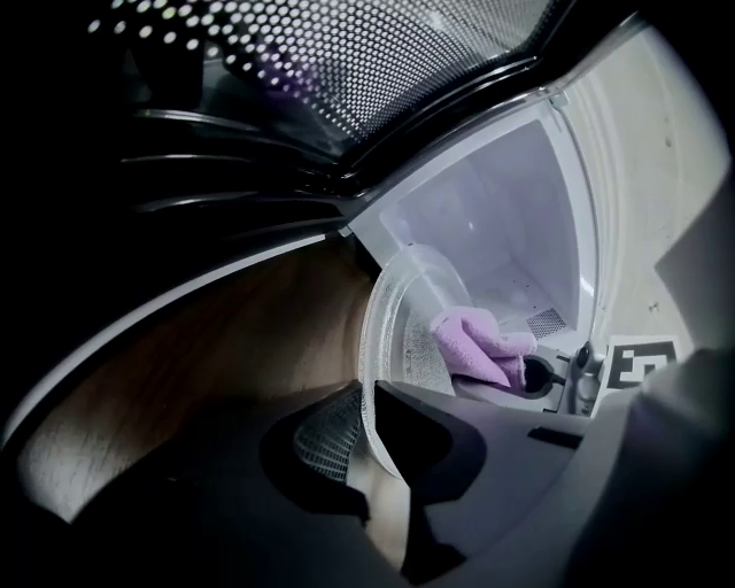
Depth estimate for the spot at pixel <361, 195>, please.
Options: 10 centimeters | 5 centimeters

10 centimeters

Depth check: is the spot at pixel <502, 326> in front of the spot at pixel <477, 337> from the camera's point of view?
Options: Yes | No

No

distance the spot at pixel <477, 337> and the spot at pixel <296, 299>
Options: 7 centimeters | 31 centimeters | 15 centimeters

15 centimeters

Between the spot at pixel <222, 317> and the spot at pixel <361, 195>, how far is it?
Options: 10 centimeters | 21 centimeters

10 centimeters

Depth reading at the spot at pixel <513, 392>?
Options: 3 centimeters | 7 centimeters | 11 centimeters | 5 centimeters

11 centimeters

